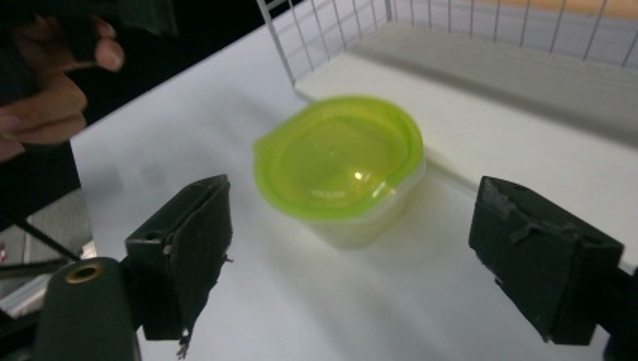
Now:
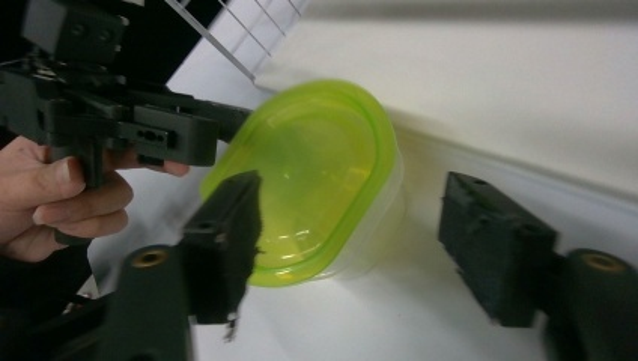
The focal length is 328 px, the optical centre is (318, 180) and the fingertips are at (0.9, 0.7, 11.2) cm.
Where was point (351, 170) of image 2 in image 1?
[380, 165]
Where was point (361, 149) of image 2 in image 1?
[395, 154]
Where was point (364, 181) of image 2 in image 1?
[388, 175]
